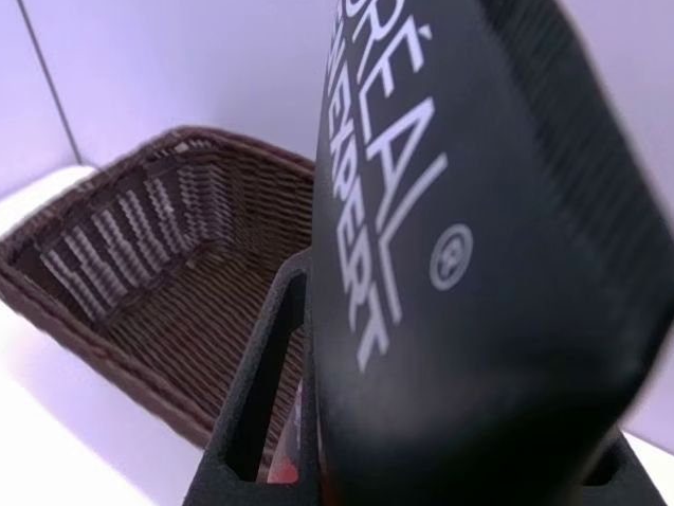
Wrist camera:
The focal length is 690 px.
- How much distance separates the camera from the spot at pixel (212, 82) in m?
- The camera is 0.514 meters from the spot at pixel (212, 82).
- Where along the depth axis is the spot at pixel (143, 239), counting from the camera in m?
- 0.515 meters.
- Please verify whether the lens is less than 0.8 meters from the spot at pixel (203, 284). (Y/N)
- Y.
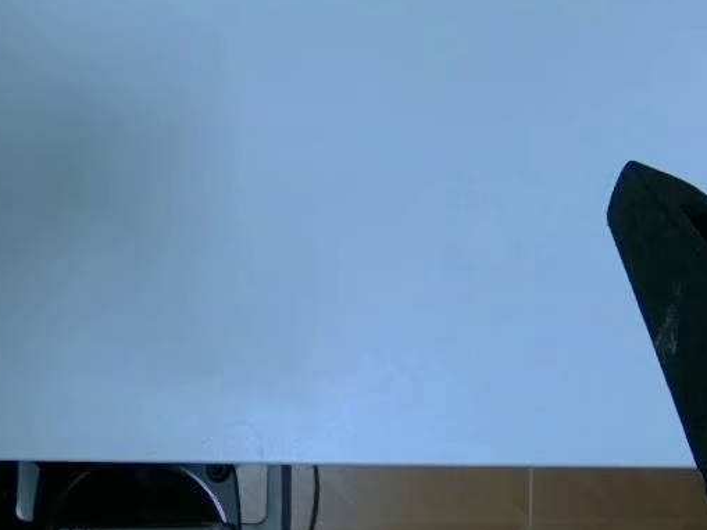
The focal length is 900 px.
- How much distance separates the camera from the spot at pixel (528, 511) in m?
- The camera is 1.288 meters from the spot at pixel (528, 511).
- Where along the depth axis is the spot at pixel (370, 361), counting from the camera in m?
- 0.361 meters.
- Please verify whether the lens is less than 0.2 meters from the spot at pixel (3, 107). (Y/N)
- N.
